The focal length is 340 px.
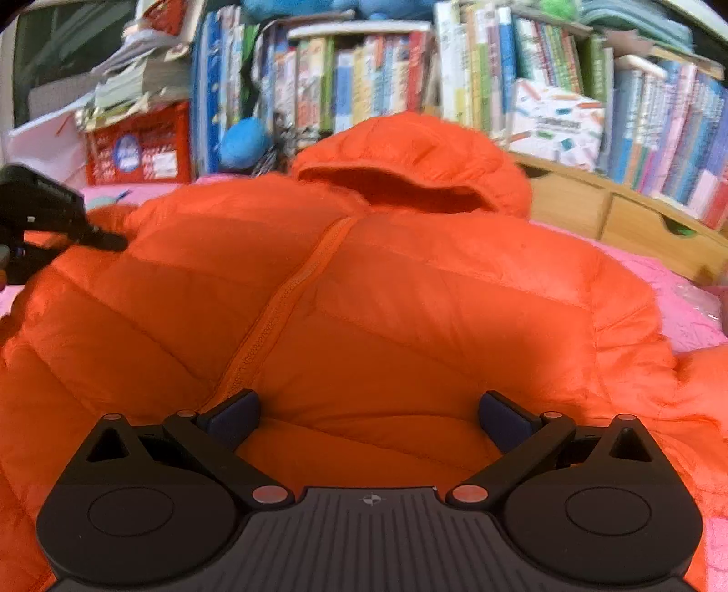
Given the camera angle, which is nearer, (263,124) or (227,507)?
(227,507)

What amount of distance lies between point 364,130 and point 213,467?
0.347 metres

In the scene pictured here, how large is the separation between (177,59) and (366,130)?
0.370 metres

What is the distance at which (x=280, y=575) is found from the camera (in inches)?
1.42

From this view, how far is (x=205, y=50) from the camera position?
13.58 inches

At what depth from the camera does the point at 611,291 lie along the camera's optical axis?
0.166 meters

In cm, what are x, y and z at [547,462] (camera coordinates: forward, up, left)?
(6.6, -3.4, -4.1)

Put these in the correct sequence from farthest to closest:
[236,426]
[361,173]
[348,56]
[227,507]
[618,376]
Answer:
[348,56], [361,173], [618,376], [236,426], [227,507]

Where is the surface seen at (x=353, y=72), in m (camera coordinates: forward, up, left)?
(0.381, 0.331, 0.025)

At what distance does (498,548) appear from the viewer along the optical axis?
0.134 ft

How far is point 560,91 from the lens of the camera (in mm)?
283

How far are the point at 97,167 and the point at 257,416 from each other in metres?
0.745

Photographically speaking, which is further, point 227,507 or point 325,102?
point 325,102

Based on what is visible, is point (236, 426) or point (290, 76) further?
point (290, 76)

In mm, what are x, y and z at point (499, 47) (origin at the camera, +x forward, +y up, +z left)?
(320, 349, -167)

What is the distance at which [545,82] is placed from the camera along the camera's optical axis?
33.0 centimetres

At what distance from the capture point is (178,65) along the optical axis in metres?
0.366

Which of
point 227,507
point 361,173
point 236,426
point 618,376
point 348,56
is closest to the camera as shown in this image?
point 227,507

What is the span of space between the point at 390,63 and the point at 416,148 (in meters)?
0.171

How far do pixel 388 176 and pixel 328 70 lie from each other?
23.1cm

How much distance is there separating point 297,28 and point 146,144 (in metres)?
0.324

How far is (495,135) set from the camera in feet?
1.268

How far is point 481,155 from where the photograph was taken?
0.290 meters
